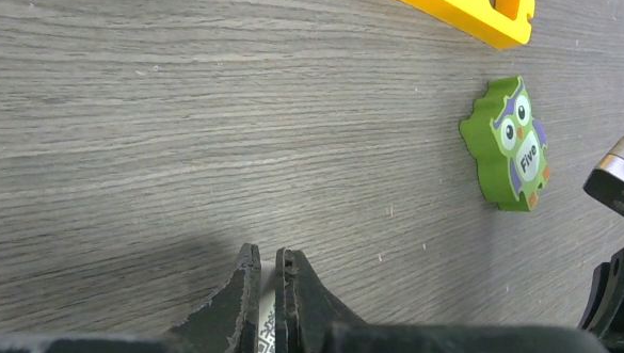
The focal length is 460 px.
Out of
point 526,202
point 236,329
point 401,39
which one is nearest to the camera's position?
point 236,329

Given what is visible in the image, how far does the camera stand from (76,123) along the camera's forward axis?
12.7cm

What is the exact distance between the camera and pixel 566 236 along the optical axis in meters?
0.357

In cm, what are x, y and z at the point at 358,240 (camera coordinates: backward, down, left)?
(-20.3, 2.8, -2.0)

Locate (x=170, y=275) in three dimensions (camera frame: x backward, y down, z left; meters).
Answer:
(-0.143, 0.032, 0.045)

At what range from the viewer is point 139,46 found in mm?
141

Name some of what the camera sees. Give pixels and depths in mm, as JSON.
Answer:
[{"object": "green owl block", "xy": [507, 143], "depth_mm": 258}]

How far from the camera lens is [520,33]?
0.276 metres

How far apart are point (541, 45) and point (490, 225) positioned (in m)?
0.141

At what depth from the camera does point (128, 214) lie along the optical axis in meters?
0.136

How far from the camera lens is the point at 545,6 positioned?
1.113ft

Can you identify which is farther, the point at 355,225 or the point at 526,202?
the point at 526,202

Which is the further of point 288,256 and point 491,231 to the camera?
point 491,231

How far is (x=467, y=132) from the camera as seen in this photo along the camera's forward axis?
25.7 centimetres

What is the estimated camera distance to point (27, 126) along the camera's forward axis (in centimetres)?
11.9

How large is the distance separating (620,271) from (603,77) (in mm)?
283

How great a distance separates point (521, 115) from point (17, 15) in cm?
24.6

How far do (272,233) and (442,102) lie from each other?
0.128 m
